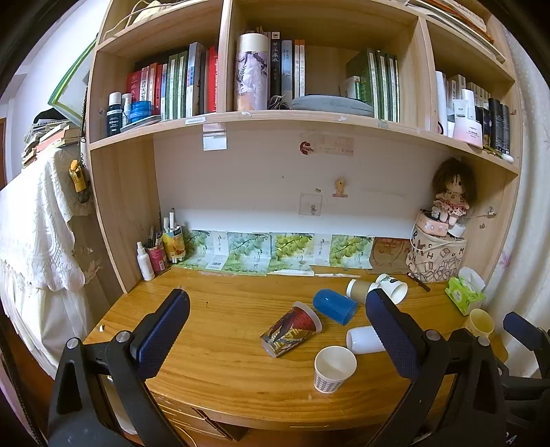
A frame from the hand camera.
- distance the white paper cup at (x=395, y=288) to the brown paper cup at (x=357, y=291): 4.6 in
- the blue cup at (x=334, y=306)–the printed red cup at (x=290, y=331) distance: 5.5 in
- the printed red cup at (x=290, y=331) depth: 15.1 in
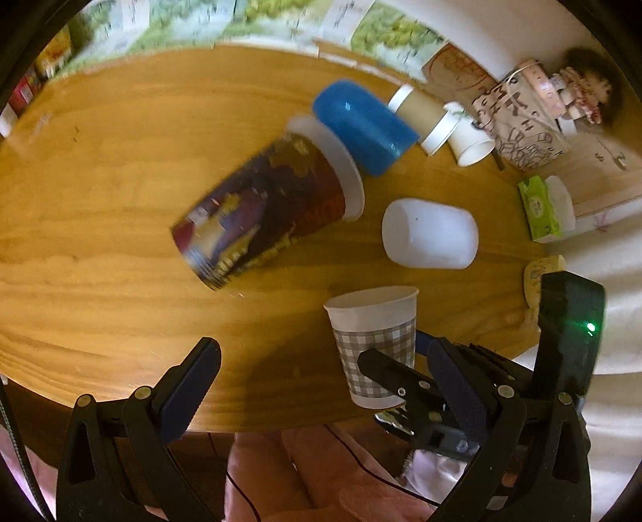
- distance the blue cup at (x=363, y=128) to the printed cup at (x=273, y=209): 5.1 in
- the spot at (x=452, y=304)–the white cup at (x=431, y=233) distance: 4.5 in
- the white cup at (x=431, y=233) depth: 7.7 in
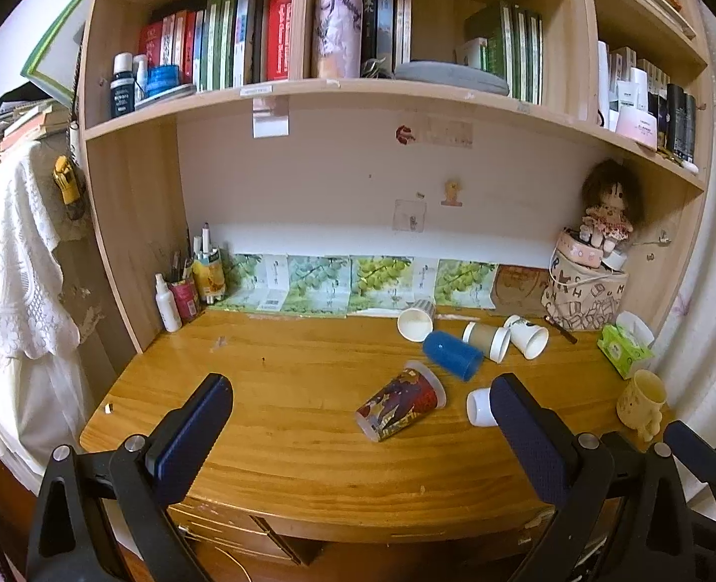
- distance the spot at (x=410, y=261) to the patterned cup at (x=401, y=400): 15.7 in
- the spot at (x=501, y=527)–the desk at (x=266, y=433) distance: 15.0 in
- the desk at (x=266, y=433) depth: 16.3 in
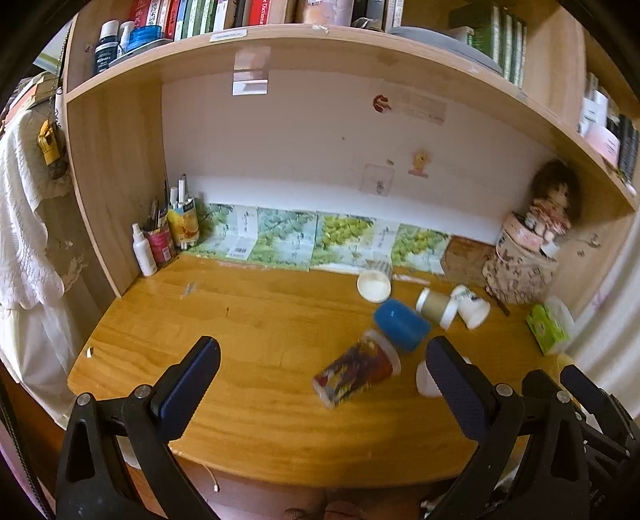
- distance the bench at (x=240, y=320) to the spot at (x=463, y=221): 23.4 in
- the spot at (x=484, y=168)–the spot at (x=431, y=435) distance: 23.3 in
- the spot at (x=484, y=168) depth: 18.7 in
